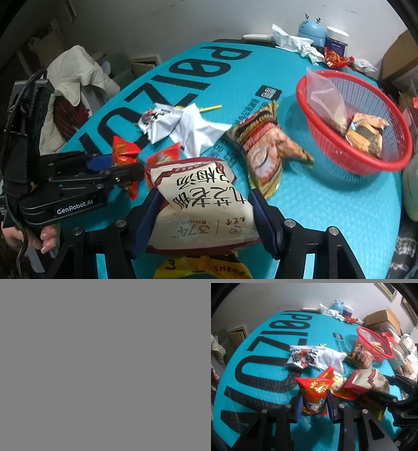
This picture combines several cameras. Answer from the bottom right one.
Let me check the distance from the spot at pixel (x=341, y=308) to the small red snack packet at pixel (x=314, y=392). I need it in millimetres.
525

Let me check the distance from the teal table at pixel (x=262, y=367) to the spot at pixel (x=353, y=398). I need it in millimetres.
193

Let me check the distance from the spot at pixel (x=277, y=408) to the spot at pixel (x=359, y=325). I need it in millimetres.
648

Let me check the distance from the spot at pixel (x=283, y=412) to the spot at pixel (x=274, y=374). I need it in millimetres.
99

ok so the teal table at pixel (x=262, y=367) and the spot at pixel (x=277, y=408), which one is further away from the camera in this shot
teal table at pixel (x=262, y=367)

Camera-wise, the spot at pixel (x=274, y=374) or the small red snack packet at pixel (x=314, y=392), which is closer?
small red snack packet at pixel (x=314, y=392)

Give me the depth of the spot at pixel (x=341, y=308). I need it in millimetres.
382

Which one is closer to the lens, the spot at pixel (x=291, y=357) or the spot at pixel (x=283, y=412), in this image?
spot at pixel (x=283, y=412)

